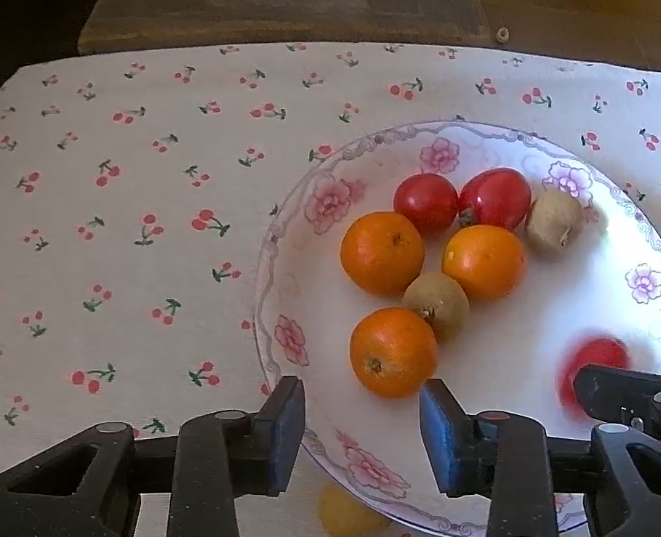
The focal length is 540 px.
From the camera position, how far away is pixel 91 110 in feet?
0.948

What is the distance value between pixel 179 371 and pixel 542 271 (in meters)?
0.167

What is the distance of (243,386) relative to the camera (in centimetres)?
21.4

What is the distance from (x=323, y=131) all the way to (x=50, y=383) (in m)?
0.187

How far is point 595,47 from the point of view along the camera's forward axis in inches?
28.27

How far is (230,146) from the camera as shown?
27.9cm

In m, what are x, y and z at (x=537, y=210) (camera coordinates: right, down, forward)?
(0.092, -0.026, 0.230)

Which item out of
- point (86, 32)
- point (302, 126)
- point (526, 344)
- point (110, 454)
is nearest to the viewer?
point (110, 454)

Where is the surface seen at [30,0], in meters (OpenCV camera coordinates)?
(-0.277, -0.242, 0.397)

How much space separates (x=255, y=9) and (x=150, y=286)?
0.668 ft

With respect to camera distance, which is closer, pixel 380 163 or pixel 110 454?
pixel 110 454

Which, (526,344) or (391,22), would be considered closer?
(526,344)

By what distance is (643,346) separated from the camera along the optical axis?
0.684 feet

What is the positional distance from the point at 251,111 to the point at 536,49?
1.897 ft

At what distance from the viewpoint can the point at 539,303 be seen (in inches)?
9.08

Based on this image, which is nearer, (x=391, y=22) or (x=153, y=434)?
(x=153, y=434)

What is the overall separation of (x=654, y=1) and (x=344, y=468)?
1.057 m

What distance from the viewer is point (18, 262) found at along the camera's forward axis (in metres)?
0.235

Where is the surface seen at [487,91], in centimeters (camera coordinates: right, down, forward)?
(9.2, -10.5, 30.1)

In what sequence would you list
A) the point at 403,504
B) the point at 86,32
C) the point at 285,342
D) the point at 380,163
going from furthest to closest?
the point at 86,32, the point at 380,163, the point at 285,342, the point at 403,504

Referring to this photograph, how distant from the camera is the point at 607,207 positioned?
23.4 cm

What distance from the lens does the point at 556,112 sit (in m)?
0.300

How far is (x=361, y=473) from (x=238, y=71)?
0.778ft
